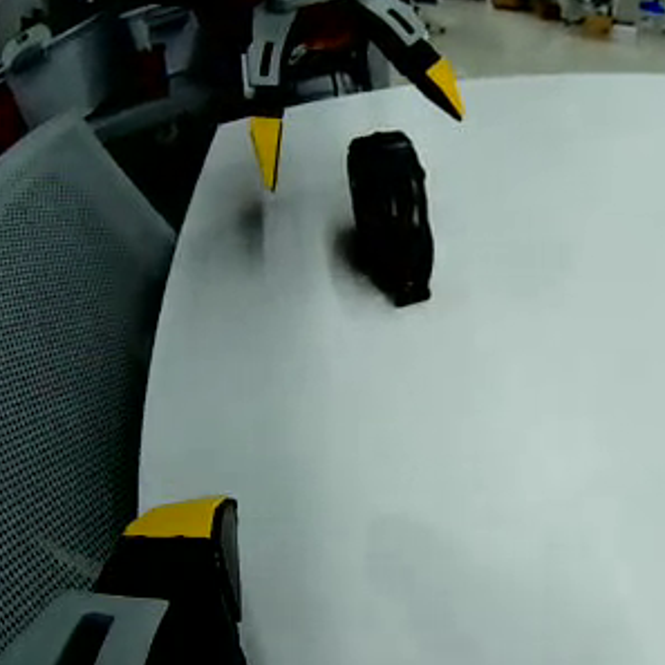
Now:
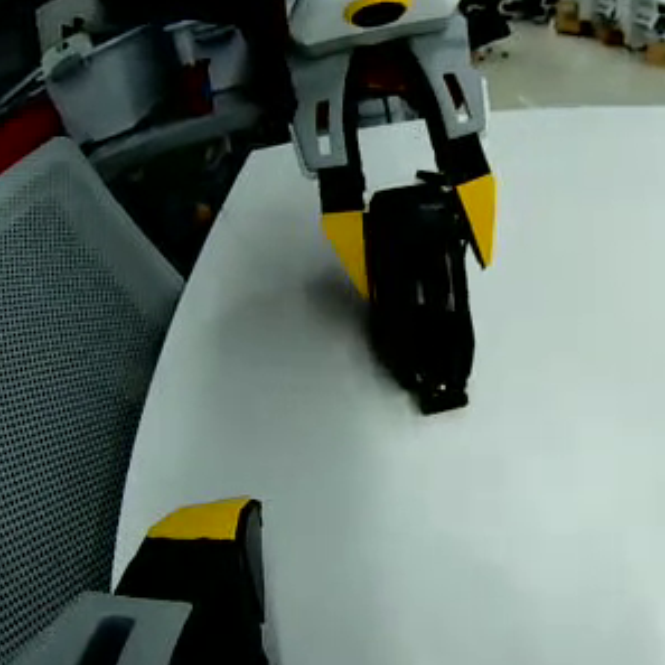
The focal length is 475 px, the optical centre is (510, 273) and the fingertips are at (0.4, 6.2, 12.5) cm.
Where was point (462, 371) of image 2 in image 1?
[425, 271]
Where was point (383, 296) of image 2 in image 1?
[363, 215]
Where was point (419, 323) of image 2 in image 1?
[393, 233]
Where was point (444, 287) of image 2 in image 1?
[410, 205]
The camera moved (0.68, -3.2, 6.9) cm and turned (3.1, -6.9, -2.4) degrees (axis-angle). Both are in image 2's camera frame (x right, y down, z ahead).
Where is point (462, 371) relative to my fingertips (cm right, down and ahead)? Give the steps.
Same point in image 1: (425, 271)
Lens distortion: small
Corrected for the turn = (425, 271) rotated by (-3.1, 6.9, 2.4) degrees = (483, 294)
Disparity in y = 294 - 371 = -77 px
Pixels from centre = 294 - 273 = 21 px
Depth = (focal length * move down - pixels from centre * move ahead) / disparity = (475 * (-3.2) - 21 * 6.9) / (-77) = (-1520 - 144.9) / (-77) = -1664.9 / (-77) = 21.6 cm
Right of the camera = (x - centre x) * depth / focal length = (462 - 510) * 21.6 / 475 = -2.2 cm
Down from the camera = (y - centre y) * depth / focal length = (371 - 273) * 21.6 / 475 = 4.5 cm
From the fingertips = (right, down, depth) - fingertips = (-2.2, 4.5, 21.6) - (0.4, 6.2, 12.5) = (-2.6, -1.7, 9.1) cm
Would the fingertips close on that exact spot? no
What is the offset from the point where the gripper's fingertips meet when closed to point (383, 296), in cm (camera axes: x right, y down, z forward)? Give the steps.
Same point in image 1: (363, 215)
Lens distortion: small
Corrected for the turn = (363, 215) rotated by (-3.1, 6.9, 2.4) degrees = (426, 238)
Disparity in y = 238 - 296 = -58 px
Pixels from centre = 238 - 273 = -35 px
Depth = (focal length * move down - pixels from centre * move ahead) / disparity = (475 * (-3.2) - (-35) * 6.9) / (-58) = (-1520 - (-241.5)) / (-58) = -1278.5 / (-58) = 22.0 cm
Right of the camera = (x - centre x) * depth / focal length = (383 - 510) * 22.0 / 475 = -5.9 cm
Down from the camera = (y - centre y) * depth / focal length = (296 - 273) * 22.0 / 475 = 1.1 cm
From the fingertips = (right, down, depth) - fingertips = (-5.9, 1.1, 22.0) - (0.4, 6.2, 12.5) = (-6.3, -5.1, 9.5) cm
Would the fingertips close on that exact spot? no
